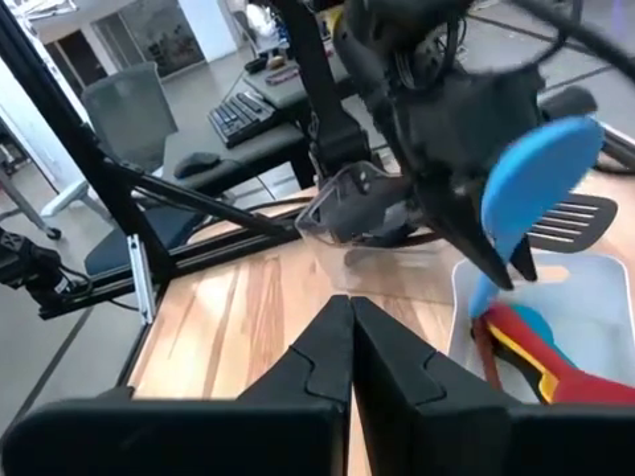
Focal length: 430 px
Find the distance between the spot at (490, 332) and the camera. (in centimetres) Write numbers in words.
forty centimetres

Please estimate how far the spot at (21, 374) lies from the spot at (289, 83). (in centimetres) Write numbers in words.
two hundred thirty-nine centimetres

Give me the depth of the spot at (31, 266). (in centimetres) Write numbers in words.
seventy-seven centimetres

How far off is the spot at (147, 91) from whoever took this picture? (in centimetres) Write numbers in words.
one hundred seventy-two centimetres

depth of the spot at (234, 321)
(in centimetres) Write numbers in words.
sixty-one centimetres

